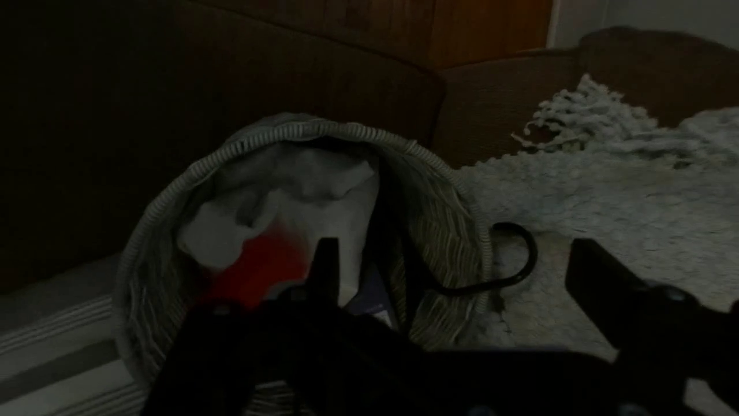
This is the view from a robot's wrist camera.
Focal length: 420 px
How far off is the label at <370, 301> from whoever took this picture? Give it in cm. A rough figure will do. 43cm
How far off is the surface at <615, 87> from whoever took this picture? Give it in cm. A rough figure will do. 38cm
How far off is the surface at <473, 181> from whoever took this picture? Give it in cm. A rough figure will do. 47cm
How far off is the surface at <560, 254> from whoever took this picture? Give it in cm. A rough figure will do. 36cm
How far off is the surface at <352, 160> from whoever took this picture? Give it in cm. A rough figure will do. 37cm
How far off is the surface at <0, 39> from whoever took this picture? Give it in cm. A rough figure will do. 43cm
